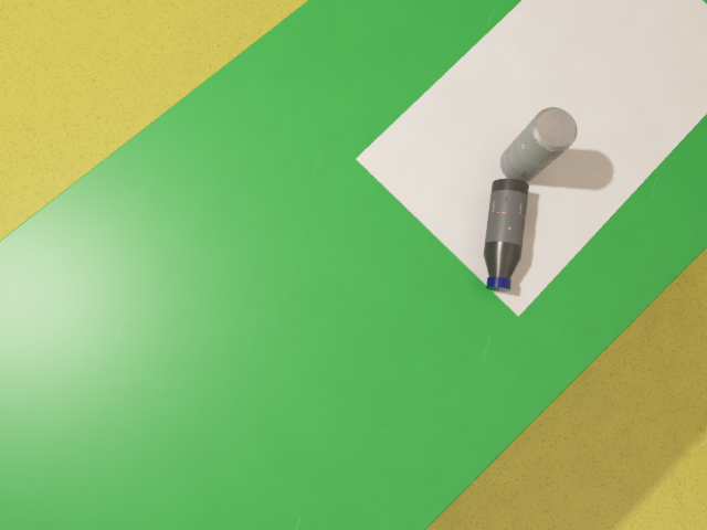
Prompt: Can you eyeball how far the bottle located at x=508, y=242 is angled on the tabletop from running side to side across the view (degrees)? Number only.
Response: 81

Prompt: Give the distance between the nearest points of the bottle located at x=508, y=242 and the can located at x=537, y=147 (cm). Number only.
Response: 1.1

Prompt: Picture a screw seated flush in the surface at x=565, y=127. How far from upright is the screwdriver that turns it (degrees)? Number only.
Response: 0

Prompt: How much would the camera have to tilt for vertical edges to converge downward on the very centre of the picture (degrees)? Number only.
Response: 11

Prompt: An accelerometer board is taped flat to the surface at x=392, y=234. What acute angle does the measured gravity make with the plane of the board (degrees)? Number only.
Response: 90

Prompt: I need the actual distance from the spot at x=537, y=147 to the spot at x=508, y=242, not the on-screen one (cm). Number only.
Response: 12.2

